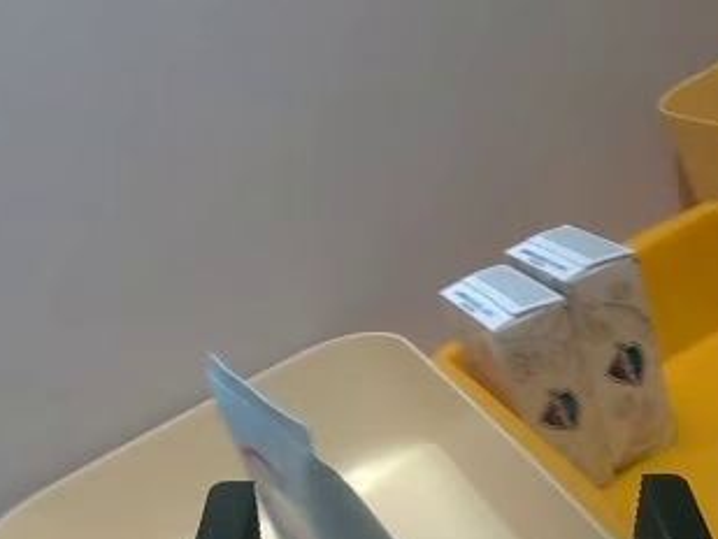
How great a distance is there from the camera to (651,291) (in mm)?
465

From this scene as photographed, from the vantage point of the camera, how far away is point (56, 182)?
1.455 feet

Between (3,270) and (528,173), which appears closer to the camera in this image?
(3,270)

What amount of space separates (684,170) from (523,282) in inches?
7.27

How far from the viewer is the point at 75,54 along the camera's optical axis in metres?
0.43

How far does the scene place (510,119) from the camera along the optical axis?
49.3 centimetres

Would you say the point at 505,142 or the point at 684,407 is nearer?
the point at 684,407

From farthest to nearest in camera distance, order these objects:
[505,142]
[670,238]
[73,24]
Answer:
[505,142] > [670,238] > [73,24]

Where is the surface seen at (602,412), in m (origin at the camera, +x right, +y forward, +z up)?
(0.109, 0.398, -0.064)

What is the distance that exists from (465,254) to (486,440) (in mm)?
154

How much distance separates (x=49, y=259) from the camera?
451mm

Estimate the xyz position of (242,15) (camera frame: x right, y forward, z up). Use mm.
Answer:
(-54, 447, 120)

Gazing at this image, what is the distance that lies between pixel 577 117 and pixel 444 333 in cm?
14.0

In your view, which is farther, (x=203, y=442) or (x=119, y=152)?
(x=203, y=442)

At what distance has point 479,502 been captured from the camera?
42.8cm

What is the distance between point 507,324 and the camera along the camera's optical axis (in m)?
0.37

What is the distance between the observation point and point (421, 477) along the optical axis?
477mm

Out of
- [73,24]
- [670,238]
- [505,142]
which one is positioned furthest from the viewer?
[505,142]

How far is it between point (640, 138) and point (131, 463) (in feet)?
1.09

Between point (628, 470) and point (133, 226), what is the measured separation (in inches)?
10.40

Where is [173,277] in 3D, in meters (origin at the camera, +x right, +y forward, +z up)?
(-0.093, 0.469, -0.005)

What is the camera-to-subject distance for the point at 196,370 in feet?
1.59

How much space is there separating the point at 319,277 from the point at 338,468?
10.6 centimetres
